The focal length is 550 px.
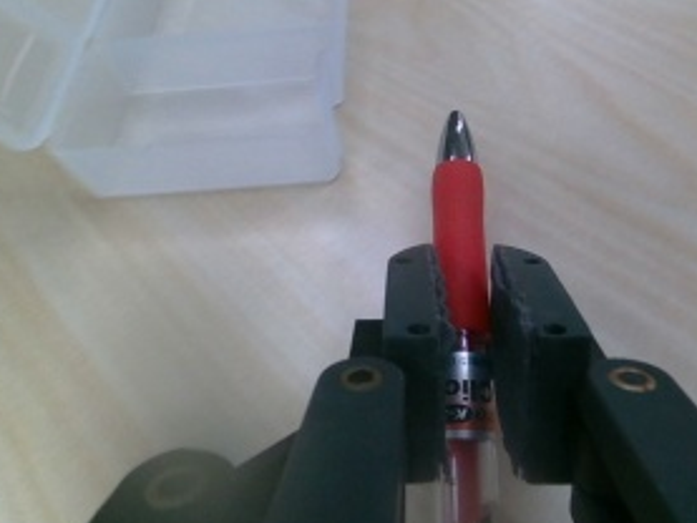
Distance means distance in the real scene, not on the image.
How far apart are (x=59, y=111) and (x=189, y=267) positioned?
0.182ft

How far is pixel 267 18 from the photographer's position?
19.1cm

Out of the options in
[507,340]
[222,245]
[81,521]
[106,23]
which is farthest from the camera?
[106,23]

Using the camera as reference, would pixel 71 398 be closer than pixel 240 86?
Yes

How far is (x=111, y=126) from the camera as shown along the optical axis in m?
0.173

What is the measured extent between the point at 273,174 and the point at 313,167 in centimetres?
1.1

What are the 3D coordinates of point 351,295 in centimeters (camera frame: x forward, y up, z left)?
(13.2, -0.8, -0.1)

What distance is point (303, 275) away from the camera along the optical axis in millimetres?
138

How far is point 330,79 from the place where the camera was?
0.171 m

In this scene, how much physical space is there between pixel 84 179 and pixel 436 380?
0.396 feet

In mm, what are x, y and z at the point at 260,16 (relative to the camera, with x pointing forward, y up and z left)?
(193, 85, 30)

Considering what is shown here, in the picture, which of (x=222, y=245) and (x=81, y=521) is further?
(x=222, y=245)

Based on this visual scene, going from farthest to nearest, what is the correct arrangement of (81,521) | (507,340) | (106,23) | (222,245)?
(106,23)
(222,245)
(81,521)
(507,340)

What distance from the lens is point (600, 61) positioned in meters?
0.158

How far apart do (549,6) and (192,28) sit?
12.2 cm

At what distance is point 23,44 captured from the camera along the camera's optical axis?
15.4 centimetres

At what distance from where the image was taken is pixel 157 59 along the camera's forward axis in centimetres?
18.9

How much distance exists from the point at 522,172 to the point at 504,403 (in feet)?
0.254

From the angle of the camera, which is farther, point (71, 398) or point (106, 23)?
point (106, 23)

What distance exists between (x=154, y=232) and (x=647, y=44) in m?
0.156

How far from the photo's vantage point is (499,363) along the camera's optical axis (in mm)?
87

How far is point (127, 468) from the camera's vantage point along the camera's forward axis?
0.121 m

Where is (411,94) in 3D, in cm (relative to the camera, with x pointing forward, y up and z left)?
(16.3, 5.0, -1.9)
